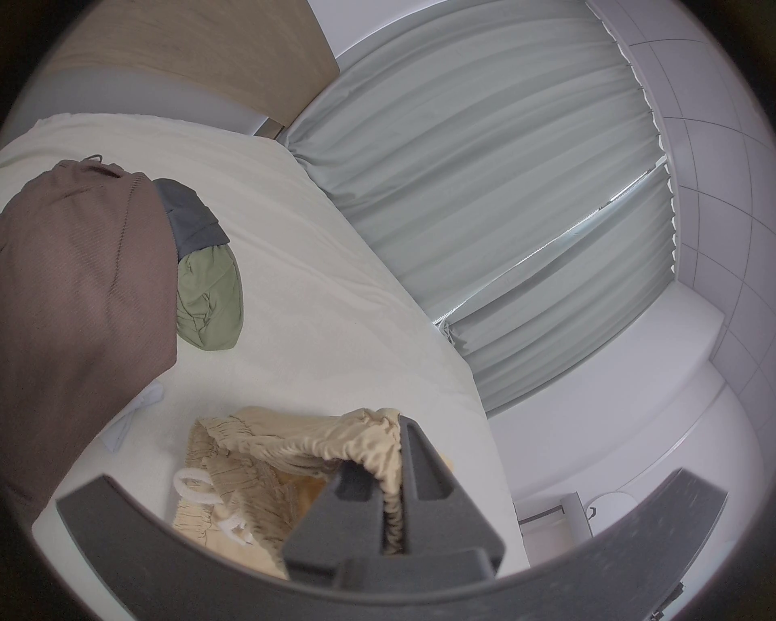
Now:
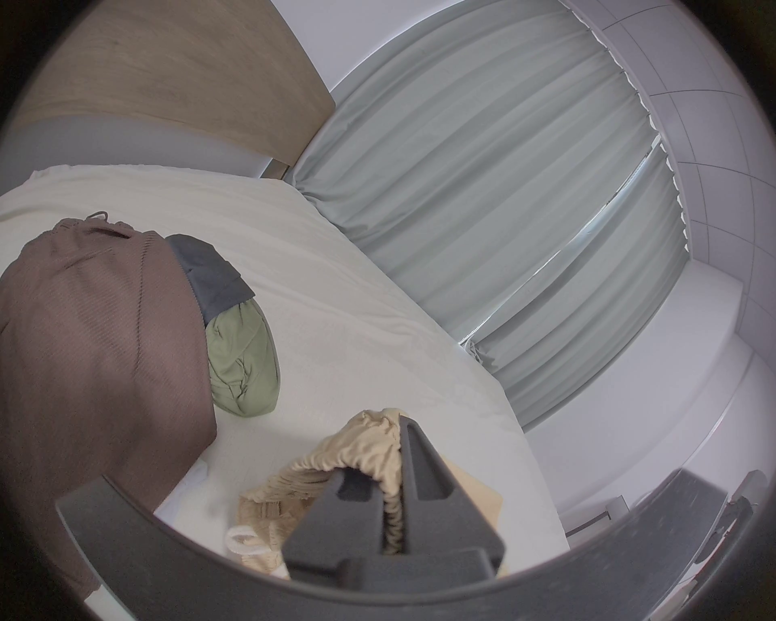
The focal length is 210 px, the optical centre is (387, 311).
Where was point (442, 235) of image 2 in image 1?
[429, 213]
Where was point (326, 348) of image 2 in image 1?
[294, 301]
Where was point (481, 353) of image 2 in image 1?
[454, 335]
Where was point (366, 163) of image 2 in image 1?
[362, 132]
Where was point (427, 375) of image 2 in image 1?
[394, 344]
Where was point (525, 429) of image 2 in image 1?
[489, 415]
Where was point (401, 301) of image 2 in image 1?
[379, 272]
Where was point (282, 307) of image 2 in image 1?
[256, 257]
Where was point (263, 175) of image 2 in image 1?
[257, 133]
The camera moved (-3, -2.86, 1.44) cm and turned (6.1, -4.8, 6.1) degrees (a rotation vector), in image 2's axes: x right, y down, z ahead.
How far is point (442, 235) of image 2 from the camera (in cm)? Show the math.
Match in image 1: (429, 213)
Lens distortion: small
Corrected for the turn = (429, 213) rotated by (-6.1, 4.8, -6.1) degrees = (436, 233)
Parallax in x = 436 − 442 = -6 px, too small to triangulate
Depth by eye ≈ 105.6 cm
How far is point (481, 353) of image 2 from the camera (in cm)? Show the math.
Match in image 1: (454, 335)
Lens distortion: small
Corrected for the turn = (454, 335) rotated by (-6.1, 4.8, -6.1) degrees = (479, 350)
Parallax in y = 350 − 353 = -3 px, too small to triangulate
Depth by eye ≈ 134.5 cm
